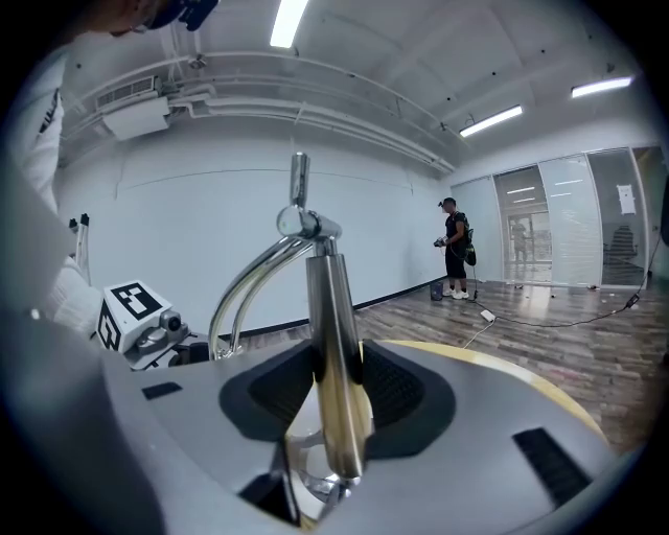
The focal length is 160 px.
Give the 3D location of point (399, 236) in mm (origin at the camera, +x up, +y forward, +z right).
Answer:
(536, 2925, 1256)

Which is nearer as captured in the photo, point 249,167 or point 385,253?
point 249,167

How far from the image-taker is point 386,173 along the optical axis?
9.361 ft

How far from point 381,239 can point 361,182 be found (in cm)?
108.7

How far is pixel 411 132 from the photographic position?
9.548ft

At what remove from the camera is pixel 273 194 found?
200.6 cm

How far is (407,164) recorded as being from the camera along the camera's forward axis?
3.15 m

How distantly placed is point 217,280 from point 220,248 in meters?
0.41

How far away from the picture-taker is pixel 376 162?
276.7 centimetres

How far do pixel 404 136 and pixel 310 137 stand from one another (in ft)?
7.25

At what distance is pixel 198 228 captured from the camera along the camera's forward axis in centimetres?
161.0

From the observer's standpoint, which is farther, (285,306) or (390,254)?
(390,254)

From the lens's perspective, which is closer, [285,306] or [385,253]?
[285,306]

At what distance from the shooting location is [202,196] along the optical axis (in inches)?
63.64

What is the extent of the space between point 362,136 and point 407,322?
290.2 cm

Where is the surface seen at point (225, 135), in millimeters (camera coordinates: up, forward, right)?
(1933, 1676, -1649)

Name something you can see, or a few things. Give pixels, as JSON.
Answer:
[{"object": "upright post", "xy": [332, 335]}]

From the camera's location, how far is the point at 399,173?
301.5 cm
